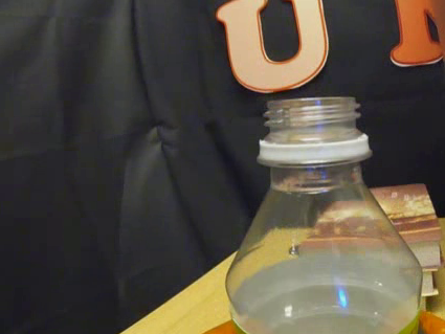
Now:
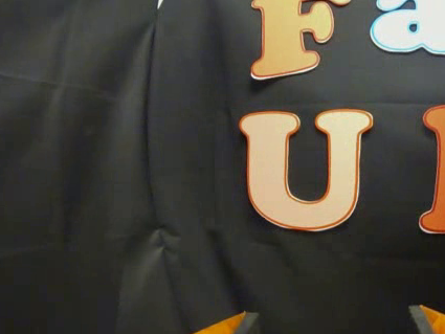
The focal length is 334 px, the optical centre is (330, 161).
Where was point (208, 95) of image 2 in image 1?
[186, 3]
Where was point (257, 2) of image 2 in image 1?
out of view
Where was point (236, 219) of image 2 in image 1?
[225, 99]
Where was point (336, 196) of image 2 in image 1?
[309, 49]
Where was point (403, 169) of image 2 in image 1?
[365, 14]
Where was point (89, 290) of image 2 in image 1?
[93, 187]
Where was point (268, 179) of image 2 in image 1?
[247, 52]
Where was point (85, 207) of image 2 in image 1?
[86, 110]
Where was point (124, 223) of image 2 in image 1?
[123, 123]
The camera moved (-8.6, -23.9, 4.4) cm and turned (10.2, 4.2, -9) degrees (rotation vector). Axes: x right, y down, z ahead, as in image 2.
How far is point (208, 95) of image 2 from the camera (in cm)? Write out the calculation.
Same point in image 1: (186, 3)
Lens distortion: too large to triangulate
Estimated depth ≈ 82.3 cm
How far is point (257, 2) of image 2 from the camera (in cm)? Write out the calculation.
Same point in image 1: out of view, so can't triangulate
Estimated depth ≈ 81.4 cm
